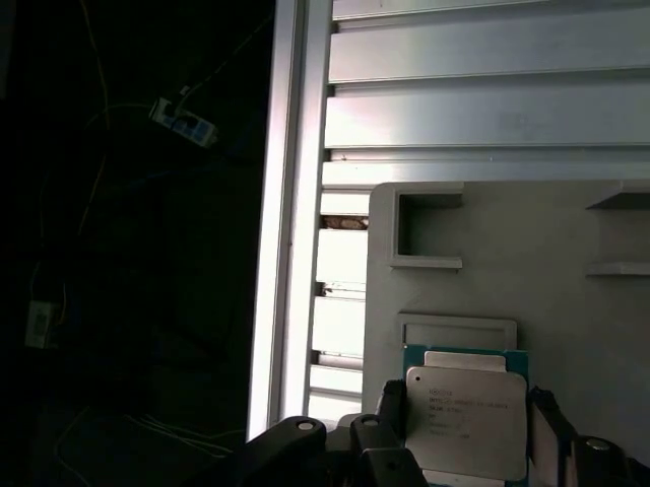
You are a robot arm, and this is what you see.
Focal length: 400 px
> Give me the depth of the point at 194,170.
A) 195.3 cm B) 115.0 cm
B)
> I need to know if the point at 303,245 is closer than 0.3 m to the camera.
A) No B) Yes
B)
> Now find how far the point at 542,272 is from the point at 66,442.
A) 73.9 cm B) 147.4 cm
B)
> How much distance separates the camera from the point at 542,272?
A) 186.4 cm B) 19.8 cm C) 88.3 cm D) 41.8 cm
B)
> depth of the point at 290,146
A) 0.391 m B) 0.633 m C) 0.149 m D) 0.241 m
D)
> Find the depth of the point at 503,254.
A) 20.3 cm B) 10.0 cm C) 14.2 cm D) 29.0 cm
A)
